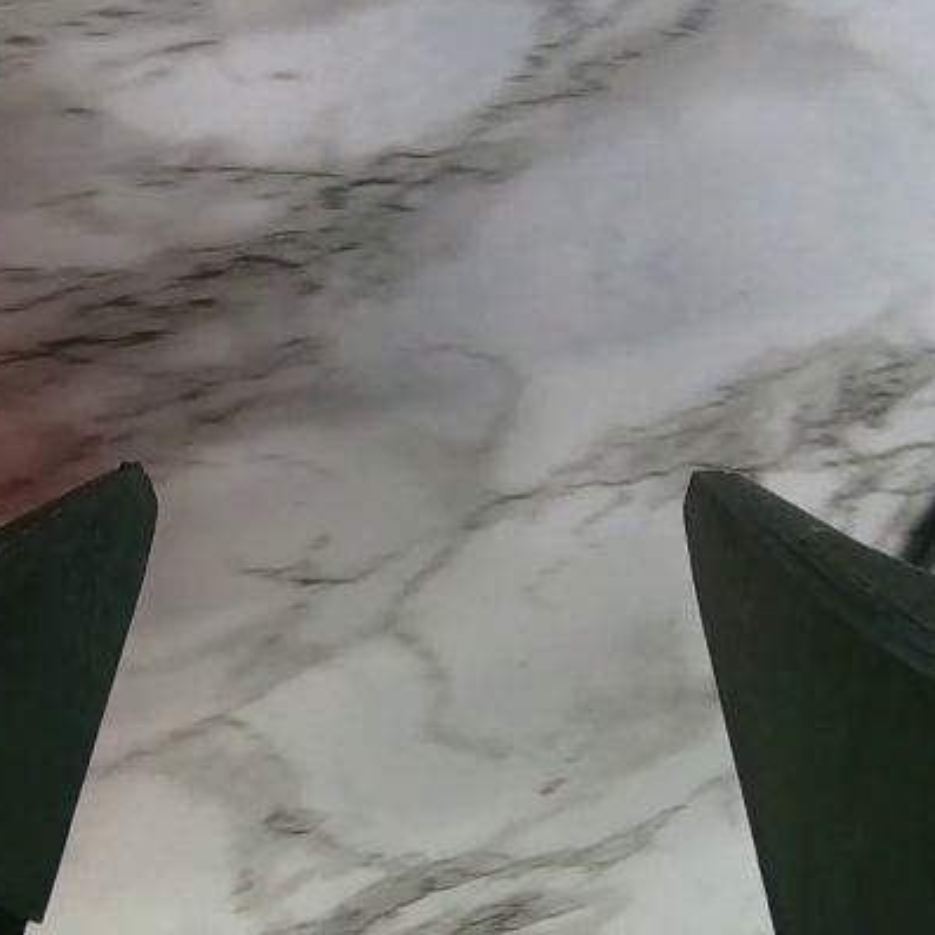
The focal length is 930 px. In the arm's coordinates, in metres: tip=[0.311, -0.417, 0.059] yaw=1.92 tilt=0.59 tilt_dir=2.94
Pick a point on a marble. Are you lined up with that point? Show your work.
Marble: pixel (427, 180)
Going straight down, the gripper lands at: (364, 404)
Error right in the picture ≈ 0.014 m
Error up in the picture ≈ 0.044 m
Picture right, in the arm's axes = (cos(yaw), sin(yaw)) = (cos(1.92), sin(1.92)) = (-0.342, 0.940)
Picture up, in the arm's axes = (-sin(yaw), cos(yaw)) = (-0.940, -0.342)
Move = error right × picture right + error up × picture up = 0.014 × (-0.342, 0.940) + 0.044 × (-0.940, -0.342) = (-0.046, -0.002) m
Target = tip + move = (0.311, -0.417) + (-0.046, -0.002) = (0.265, -0.419) m
Distance to move = √((-0.046)² + (-0.002)²) = 0.046 m
Lined up (within 0.02 m)? 0.046 ≥ 0.02, so no
